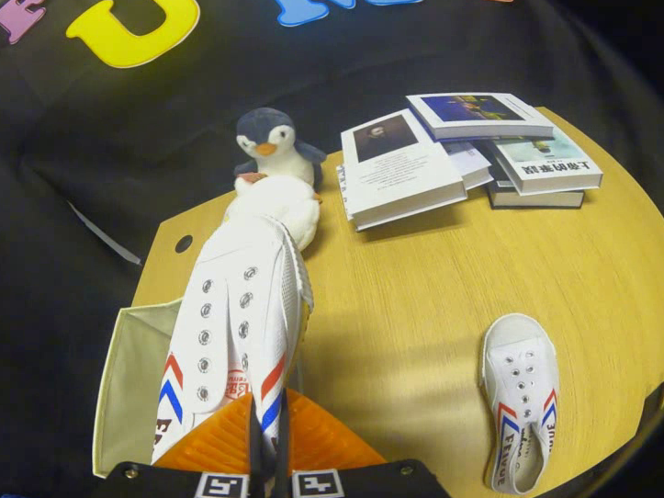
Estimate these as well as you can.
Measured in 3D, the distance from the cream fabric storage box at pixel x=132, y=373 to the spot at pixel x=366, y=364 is 30 cm.
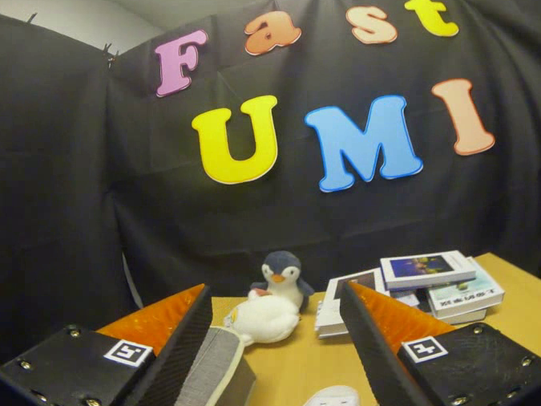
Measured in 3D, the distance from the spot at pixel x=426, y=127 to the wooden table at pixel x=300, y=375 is 90 cm.
